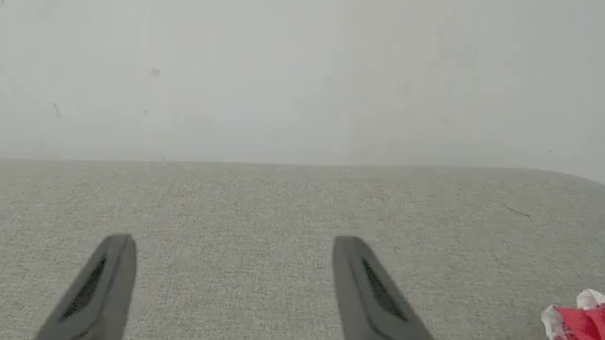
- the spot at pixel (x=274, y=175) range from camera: 17.7 inches.
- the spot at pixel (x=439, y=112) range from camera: 23.0 inches.
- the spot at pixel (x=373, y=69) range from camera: 22.0 inches.
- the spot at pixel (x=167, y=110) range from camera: 22.8 inches.
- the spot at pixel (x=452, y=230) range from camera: 15.3 inches.
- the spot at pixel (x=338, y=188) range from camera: 17.2 inches.
